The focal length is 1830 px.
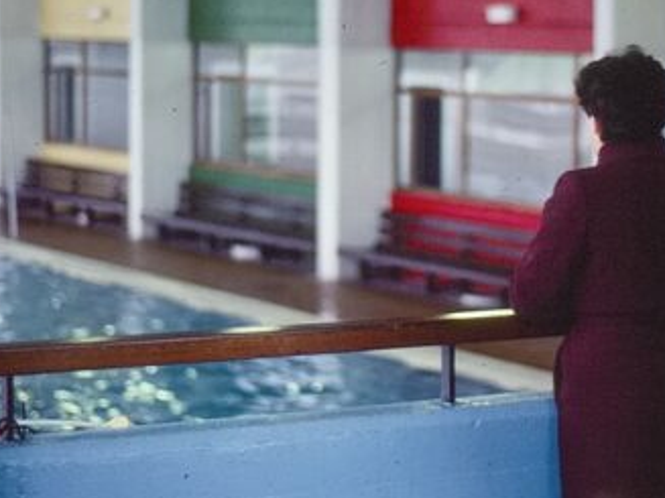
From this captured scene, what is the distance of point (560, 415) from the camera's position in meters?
3.43

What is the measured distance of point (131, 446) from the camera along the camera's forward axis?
11.4 ft

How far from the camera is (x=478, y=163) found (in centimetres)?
1459

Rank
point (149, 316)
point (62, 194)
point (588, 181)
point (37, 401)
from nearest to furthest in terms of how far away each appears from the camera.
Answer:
1. point (588, 181)
2. point (37, 401)
3. point (149, 316)
4. point (62, 194)

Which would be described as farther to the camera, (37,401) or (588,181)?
(37,401)

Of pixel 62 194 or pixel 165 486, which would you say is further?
pixel 62 194

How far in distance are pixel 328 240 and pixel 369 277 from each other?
1.66 ft

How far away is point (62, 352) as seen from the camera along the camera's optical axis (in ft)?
10.9

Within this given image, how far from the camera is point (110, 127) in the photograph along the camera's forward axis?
20.2 metres

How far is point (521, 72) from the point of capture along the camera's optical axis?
14.0m

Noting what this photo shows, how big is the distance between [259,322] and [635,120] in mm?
9950

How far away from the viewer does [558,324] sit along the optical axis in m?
3.37

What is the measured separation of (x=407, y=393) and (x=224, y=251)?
610 centimetres

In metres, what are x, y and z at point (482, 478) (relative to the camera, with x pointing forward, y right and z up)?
(3.76, 0.31, -0.47)

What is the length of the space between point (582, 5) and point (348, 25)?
8.56 feet

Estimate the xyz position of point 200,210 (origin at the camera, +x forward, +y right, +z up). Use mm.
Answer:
(17896, -1287, 379)

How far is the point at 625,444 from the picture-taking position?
10.9 ft

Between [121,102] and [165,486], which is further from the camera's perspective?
[121,102]

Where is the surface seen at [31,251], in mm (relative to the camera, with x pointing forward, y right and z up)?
(16871, -2749, -16)

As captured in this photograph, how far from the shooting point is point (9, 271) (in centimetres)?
1632

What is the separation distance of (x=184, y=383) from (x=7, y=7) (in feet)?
34.1

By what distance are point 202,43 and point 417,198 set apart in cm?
386

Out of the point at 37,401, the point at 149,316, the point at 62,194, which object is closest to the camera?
the point at 37,401
